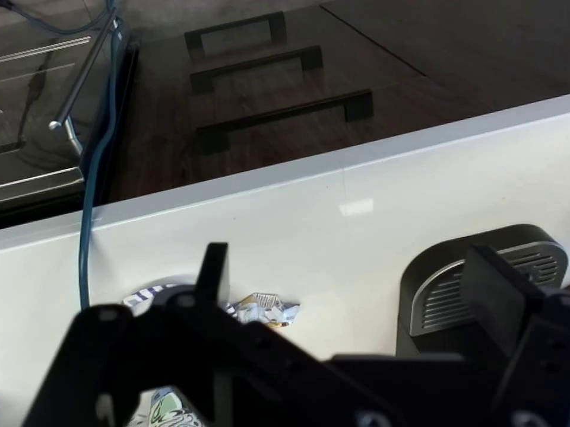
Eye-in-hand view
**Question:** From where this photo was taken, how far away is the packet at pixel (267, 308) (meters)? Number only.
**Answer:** 0.533

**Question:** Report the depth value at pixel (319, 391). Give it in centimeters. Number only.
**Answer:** 7.6

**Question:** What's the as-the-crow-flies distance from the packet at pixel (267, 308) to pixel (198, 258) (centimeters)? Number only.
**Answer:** 11.9

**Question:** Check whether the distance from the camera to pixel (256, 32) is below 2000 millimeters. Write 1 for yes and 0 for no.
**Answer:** 1

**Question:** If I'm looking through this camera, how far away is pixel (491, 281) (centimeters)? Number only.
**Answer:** 14.2

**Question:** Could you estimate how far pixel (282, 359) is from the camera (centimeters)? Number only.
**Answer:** 8.7

